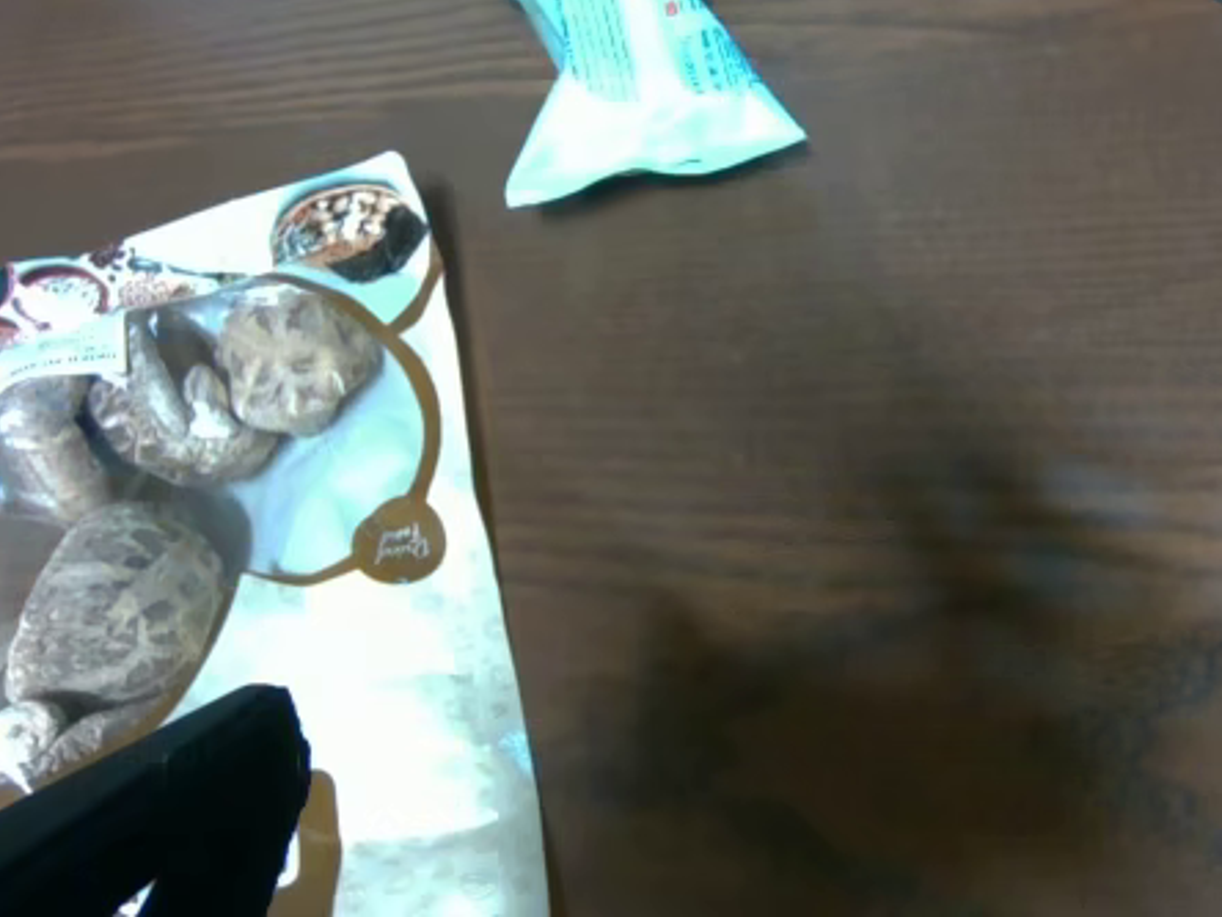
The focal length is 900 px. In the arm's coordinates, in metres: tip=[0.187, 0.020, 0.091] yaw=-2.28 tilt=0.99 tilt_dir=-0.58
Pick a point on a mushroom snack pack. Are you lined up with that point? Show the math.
Mushroom snack pack: at (177, 392)
Going straight down, the gripper lands at: (812, 834)
Offset right in the picture ~ -0.153 m
Offset up in the picture ~ 0.100 m
Picture right, in the arm's axes = (cos(yaw), sin(yaw)) = (cos(-2.28), sin(-2.28)) = (-0.651, -0.759)
Picture up, in the arm's axes = (-sin(yaw), cos(yaw)) = (0.759, -0.651)
Move = offset right * picture right + offset up * picture up = -0.153 * (-0.651, -0.759) + 0.100 * (0.759, -0.651) = (0.176, 0.051) m
Target = tip + move = (0.187, 0.020) + (0.176, 0.051) = (0.363, 0.071) m
Distance to move = sqrt(0.176**2 + 0.051**2) = 0.183 m
Lined up (within 0.02 m)? 0.183 >= 0.02, so no
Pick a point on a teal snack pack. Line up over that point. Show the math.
Teal snack pack: at (659, 106)
Going straight down, the gripper lands at: (812, 834)
Offset right in the picture ~ -0.034 m
Offset up in the picture ~ 0.188 m
Picture right, in the arm's axes = (cos(yaw), sin(yaw)) = (cos(-2.28), sin(-2.28)) = (-0.651, -0.759)
Picture up, in the arm's axes = (-sin(yaw), cos(yaw)) = (0.759, -0.651)
Move = offset right * picture right + offset up * picture up = -0.034 * (-0.651, -0.759) + 0.188 * (0.759, -0.651) = (0.165, -0.097) m
Target = tip + move = (0.187, 0.020) + (0.165, -0.097) = (0.352, -0.077) m
Distance to move = sqrt(0.165**2 + (-0.097)**2) = 0.191 m
Lined up before the move (within 0.02 m)? 0.191 >= 0.02, so no
